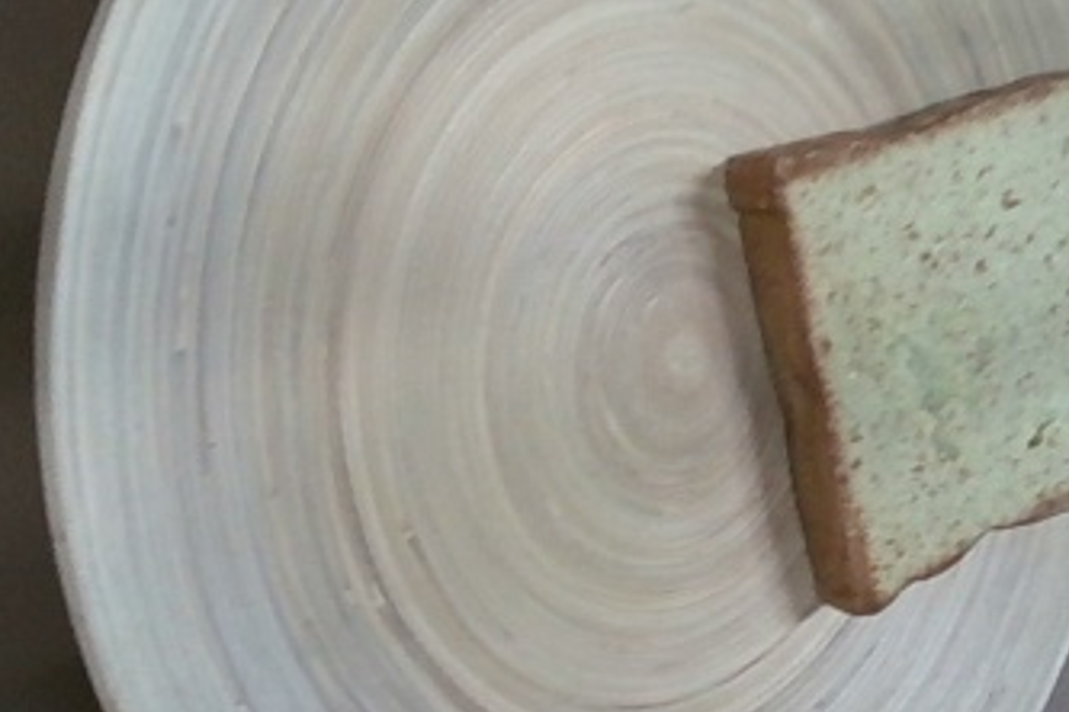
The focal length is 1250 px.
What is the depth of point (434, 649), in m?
0.25
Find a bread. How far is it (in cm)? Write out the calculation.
Pixel: (999, 277)
Edge pixels: (955, 101), (1065, 507)
Apparent span = √((1065 - 955)² + (507 - 101)²) = 421 px
Actual span ≈ 10.9 cm
Distance from the camera = focal length · actual span / apparent span = 1250 · 10.9 / 421 = 32.4 cm
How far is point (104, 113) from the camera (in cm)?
17.4
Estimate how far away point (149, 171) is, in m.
0.19
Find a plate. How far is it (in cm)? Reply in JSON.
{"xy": [479, 684], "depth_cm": 26.0}
